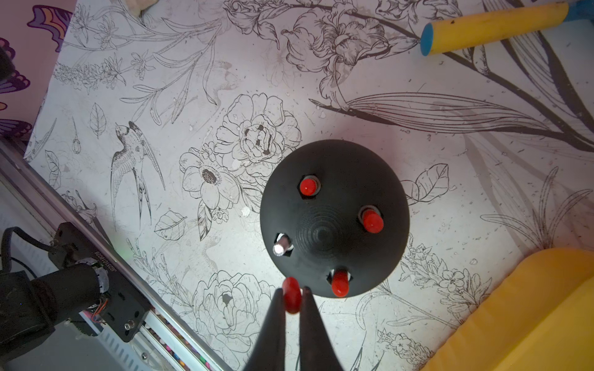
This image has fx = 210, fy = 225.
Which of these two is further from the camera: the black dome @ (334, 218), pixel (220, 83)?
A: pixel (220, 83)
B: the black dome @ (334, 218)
A
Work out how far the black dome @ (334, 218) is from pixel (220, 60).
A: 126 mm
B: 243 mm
B
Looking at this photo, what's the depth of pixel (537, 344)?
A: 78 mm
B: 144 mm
B
